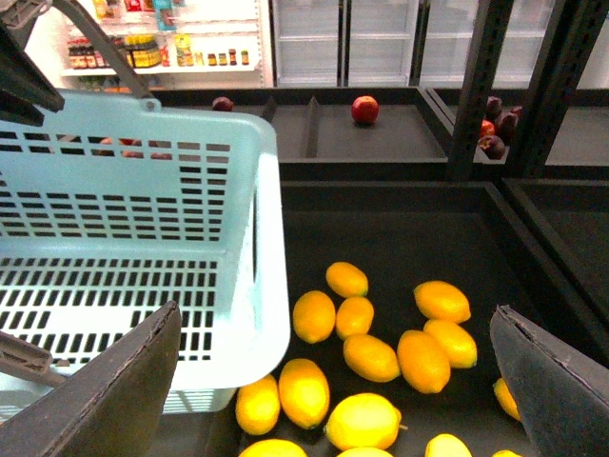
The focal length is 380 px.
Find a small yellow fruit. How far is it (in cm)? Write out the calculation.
Location: (371, 357)
Edge pixels: (345, 342), (398, 374)
Apparent size = sqrt((398 - 345)^2 + (374 - 342)^2) = 62 px
Actual size ≈ 7.9 cm
Depth = focal length * actual size / apparent size = 380 * 7.9 / 62 = 48.4 cm
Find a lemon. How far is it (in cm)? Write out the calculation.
Location: (439, 299)
Edge pixels: (415, 296), (468, 305)
Apparent size = sqrt((468 - 415)^2 + (305 - 296)^2) = 54 px
Actual size ≈ 8.1 cm
Depth = focal length * actual size / apparent size = 380 * 8.1 / 54 = 57.0 cm
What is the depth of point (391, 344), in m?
0.56
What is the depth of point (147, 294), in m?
0.45
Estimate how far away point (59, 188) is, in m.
0.42
